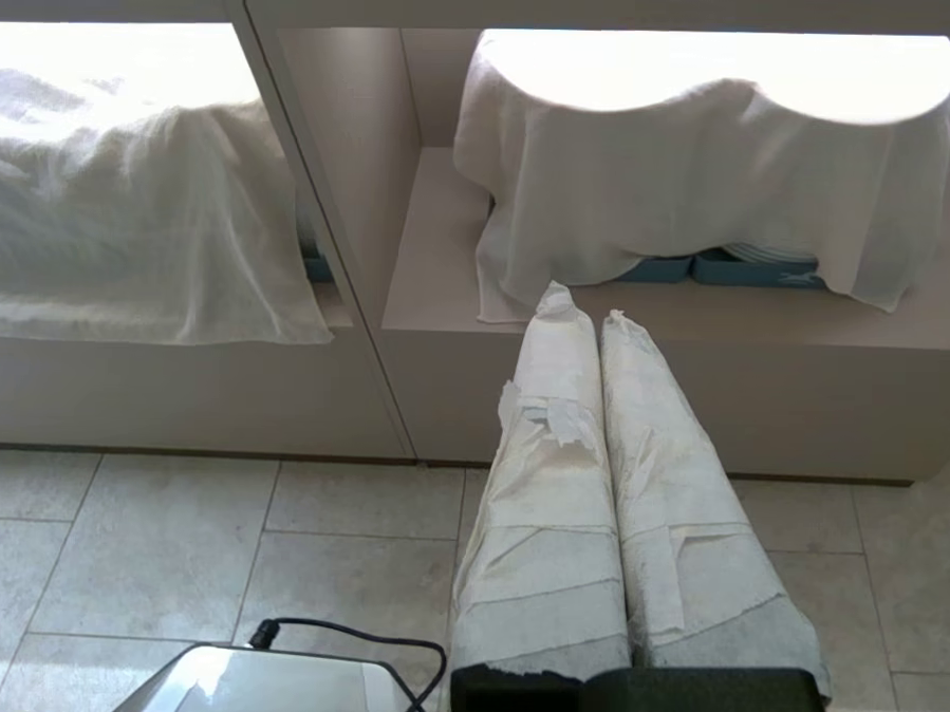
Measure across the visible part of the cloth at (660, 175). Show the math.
True size ~ 54.0 cm
Edge pixels: (465, 175), (946, 175)
Size in pixels = 946 - 465 = 481 px
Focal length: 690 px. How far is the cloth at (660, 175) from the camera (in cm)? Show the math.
Depth = focal length * true size / size in pixels = 690 * 54.0 / 481 = 77.5 cm
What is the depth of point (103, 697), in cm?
101.0
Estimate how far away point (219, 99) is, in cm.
73.9
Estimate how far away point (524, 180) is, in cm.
75.1
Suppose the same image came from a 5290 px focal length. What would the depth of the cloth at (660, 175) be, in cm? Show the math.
Depth = focal length * true size / size in pixels = 5290 * 54.0 / 481 = 593.9 cm
